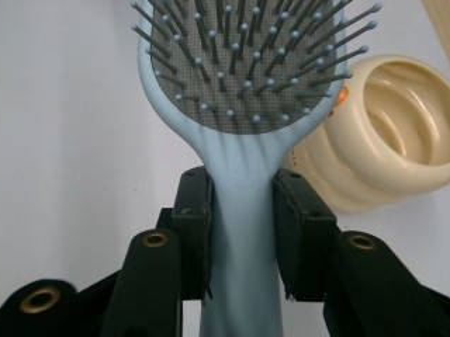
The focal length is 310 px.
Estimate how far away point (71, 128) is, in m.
0.260
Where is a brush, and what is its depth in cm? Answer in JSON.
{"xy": [243, 73], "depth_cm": 8.4}
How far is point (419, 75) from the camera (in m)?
0.218
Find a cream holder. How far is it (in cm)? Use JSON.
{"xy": [386, 150], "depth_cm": 18.6}
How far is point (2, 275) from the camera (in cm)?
21.8
